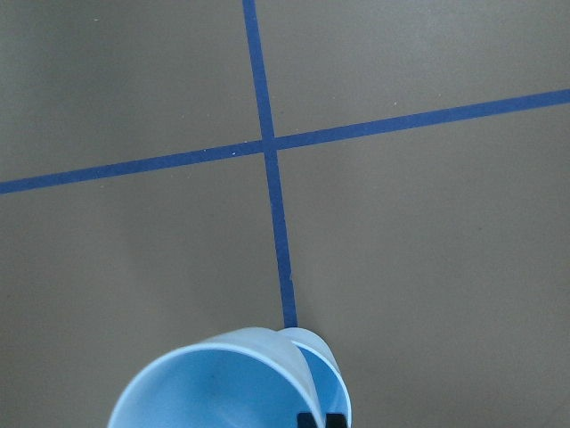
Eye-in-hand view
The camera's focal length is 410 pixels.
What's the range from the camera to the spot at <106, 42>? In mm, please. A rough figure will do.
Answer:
342 mm
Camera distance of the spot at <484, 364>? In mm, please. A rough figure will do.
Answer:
290 mm
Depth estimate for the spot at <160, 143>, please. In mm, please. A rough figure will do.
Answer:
331 mm
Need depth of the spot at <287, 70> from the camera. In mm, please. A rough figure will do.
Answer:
320 mm
